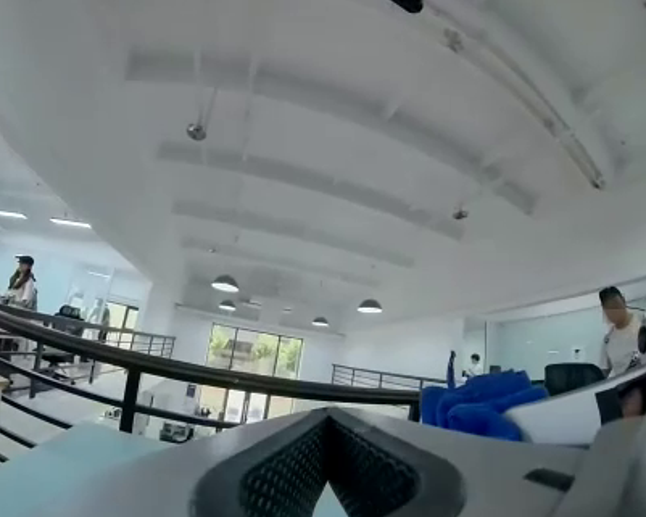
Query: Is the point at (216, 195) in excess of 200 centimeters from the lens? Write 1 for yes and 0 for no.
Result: 1
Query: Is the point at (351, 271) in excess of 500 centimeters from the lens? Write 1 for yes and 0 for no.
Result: 1
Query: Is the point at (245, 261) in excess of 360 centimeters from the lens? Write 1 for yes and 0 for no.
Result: 1
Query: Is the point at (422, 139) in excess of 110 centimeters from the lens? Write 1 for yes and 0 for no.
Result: 1
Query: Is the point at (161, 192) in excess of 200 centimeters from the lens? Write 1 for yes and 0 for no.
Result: 1
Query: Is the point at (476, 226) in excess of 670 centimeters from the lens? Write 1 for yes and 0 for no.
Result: 0
